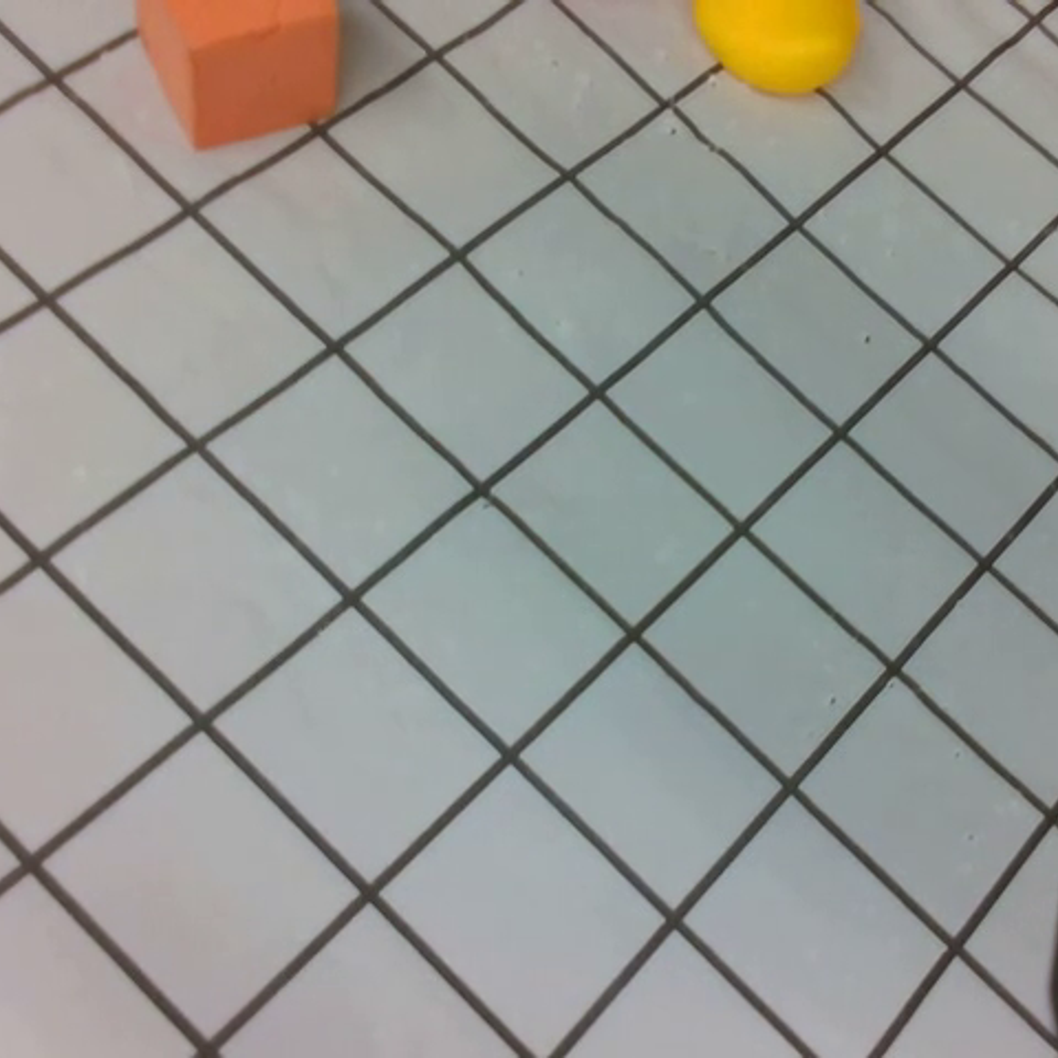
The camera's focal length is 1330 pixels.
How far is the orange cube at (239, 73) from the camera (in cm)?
30.1
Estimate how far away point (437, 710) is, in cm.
28.4
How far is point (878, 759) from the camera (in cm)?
30.4
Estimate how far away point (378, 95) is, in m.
0.342
